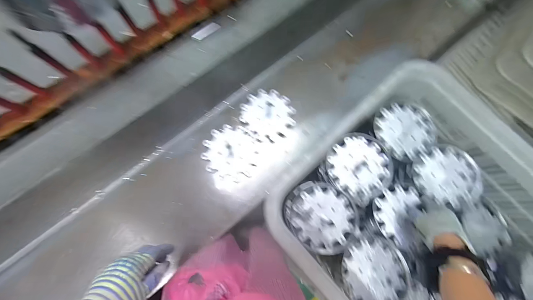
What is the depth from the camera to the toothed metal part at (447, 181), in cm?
60.3
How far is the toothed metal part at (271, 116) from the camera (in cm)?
63.6
